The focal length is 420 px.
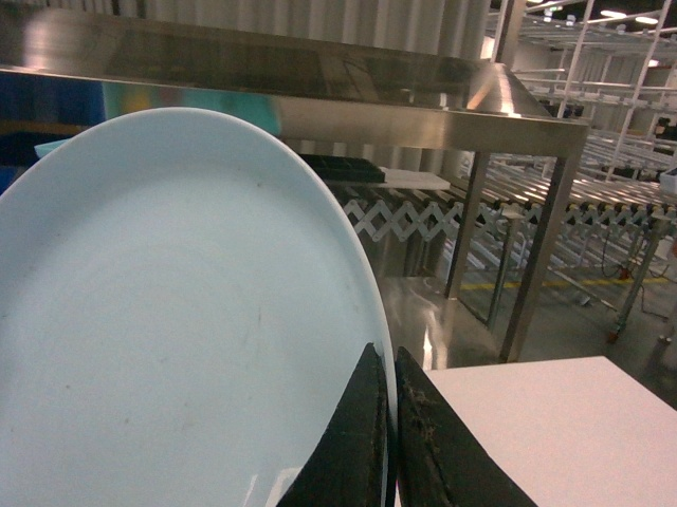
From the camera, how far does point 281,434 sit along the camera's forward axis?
0.109 meters

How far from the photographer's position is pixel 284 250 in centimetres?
12.2

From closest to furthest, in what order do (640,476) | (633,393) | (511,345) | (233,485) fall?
(233,485) → (640,476) → (633,393) → (511,345)

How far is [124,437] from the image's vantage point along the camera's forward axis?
0.127 metres

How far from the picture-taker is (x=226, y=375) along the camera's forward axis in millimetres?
123

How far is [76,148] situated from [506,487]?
15.2cm

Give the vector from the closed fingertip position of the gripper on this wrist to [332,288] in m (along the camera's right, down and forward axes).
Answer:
(-0.012, -0.016, 0.005)

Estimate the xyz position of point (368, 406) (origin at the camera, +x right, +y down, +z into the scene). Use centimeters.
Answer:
(0.4, 2.6, 7.7)

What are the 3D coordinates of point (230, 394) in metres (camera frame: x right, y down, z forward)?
(-0.033, 0.038, 0.121)

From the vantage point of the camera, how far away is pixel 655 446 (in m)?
0.595

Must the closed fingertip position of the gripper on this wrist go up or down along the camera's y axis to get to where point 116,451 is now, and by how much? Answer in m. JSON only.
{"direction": "down", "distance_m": 0.034}

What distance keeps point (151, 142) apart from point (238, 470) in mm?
102

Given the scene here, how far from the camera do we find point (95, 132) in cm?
13.5

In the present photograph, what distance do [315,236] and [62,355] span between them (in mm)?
99

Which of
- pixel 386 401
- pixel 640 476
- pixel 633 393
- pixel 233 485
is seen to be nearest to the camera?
pixel 386 401

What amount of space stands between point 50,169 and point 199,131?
0.059 meters

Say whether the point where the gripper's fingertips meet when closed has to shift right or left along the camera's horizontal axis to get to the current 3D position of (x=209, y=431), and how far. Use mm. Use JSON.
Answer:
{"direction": "left", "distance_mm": 47}

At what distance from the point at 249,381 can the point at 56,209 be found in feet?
0.311

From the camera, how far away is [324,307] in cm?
10.7

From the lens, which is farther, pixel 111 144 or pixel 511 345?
pixel 511 345

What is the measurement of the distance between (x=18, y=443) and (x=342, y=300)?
0.114 metres

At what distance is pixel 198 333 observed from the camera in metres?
0.128

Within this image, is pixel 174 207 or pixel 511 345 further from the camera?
pixel 511 345

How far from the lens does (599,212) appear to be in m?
2.019

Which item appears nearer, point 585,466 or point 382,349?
point 382,349

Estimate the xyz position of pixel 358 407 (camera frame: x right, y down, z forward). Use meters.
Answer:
(0.003, 0.026, 0.077)

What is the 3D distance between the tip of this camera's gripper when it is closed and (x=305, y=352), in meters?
0.020
